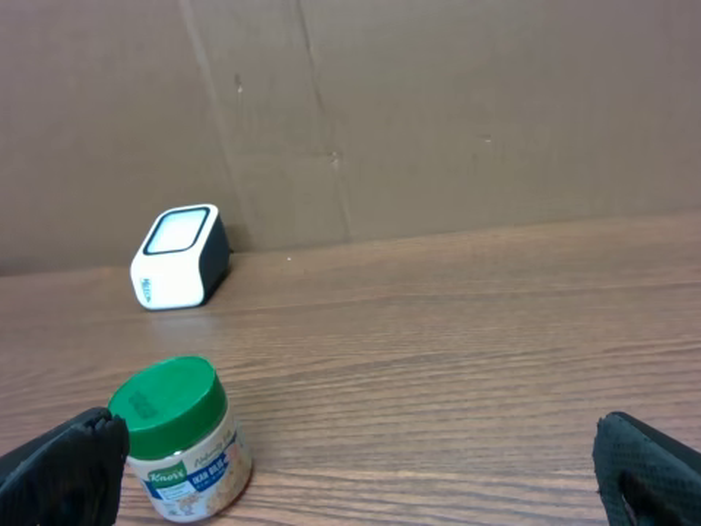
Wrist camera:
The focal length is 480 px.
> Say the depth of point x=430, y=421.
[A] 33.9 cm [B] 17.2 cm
A
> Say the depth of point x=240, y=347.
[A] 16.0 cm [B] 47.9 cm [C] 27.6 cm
B
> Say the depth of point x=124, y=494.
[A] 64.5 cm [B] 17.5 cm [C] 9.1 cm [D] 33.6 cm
D
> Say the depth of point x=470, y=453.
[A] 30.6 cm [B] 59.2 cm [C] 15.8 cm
A
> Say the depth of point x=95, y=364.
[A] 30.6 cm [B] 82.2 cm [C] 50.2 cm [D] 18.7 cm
C
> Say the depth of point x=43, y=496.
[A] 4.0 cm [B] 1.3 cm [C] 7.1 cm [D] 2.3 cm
C
